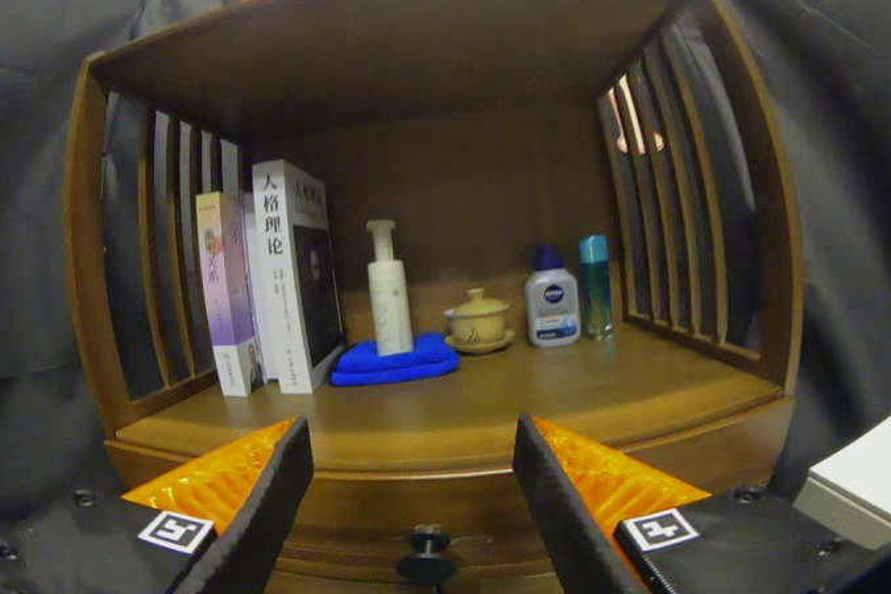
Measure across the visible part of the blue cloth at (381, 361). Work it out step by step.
True size: about 12.8 cm
Edges: (333, 368), (454, 351)
Size in pixels = sqrt((454 - 333)^2 + (368 - 351)^2) = 122 px
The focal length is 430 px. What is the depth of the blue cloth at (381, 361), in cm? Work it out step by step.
Depth = focal length * true size / size in pixels = 430 * 12.8 / 122 = 45.1 cm
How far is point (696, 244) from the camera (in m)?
0.36
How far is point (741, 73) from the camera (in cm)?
22.4
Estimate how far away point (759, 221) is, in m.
0.24
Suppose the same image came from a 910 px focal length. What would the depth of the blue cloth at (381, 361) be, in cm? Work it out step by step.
Depth = focal length * true size / size in pixels = 910 * 12.8 / 122 = 95.5 cm
